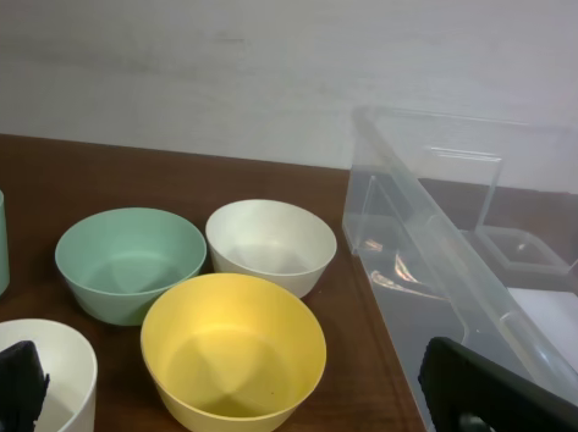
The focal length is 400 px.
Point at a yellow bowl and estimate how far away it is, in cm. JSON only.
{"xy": [231, 333], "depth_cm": 30.7}
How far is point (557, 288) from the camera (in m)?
0.41
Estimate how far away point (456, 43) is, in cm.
52.8
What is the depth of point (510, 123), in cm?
42.3
